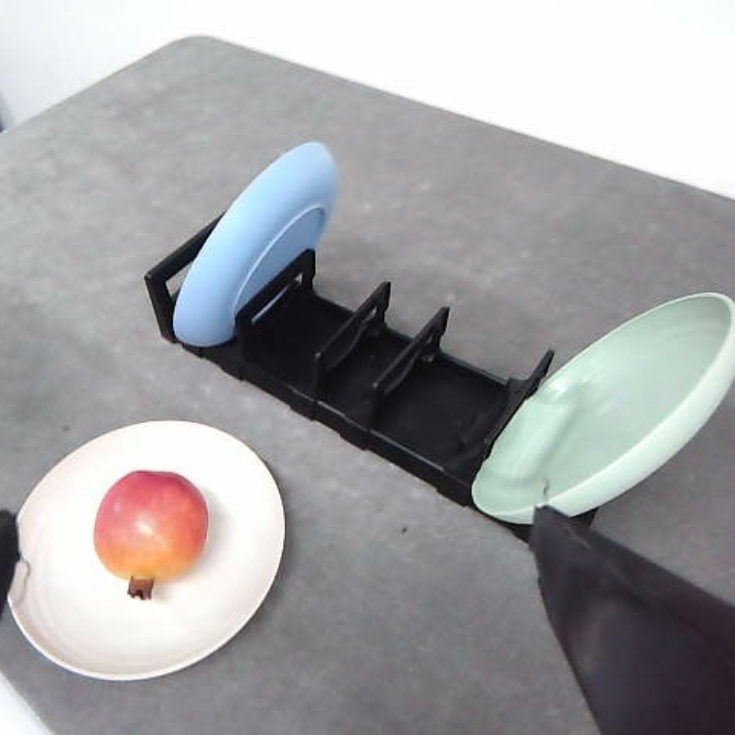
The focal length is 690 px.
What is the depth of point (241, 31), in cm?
102.9
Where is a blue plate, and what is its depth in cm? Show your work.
Location: (277, 221)
Opposite edges: (175, 331), (333, 161)
Size in the image = √((333 - 175)² + (331 - 161)²) = 232 px
Real size ≈ 18.2 cm
Distance from the camera = focal length × real size / size in the image = 690 × 18.2 / 232 = 54.1 cm
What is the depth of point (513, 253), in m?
0.694
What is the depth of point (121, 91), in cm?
98.4
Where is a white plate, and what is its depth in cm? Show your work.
Location: (72, 608)
Opposite edges: (133, 679), (163, 422)
Size in the image = √((163 - 133)² + (679 - 422)²) = 259 px
Real size ≈ 19.5 cm
Distance from the camera = focal length × real size / size in the image = 690 × 19.5 / 259 = 51.9 cm
